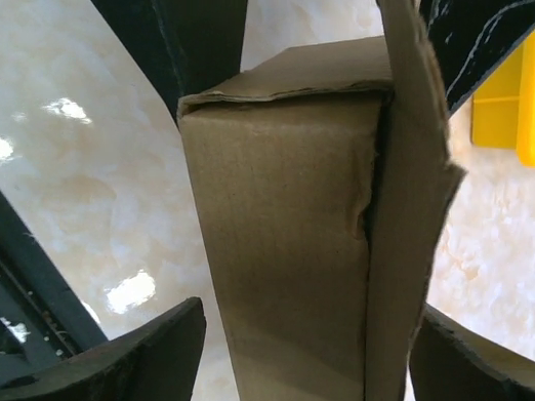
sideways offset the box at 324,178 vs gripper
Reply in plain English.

Measured sideways from the fingers, the position of the box at 324,178 is 0.2in right.

